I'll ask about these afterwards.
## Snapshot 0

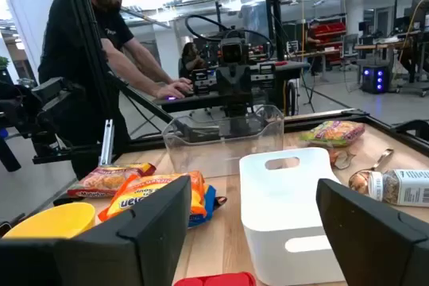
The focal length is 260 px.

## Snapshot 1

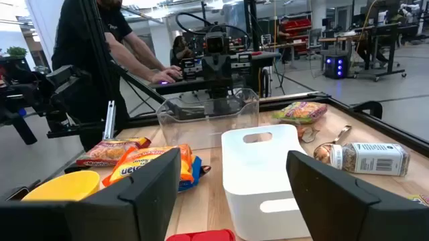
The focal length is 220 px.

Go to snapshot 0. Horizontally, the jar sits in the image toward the right.
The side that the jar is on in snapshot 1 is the right.
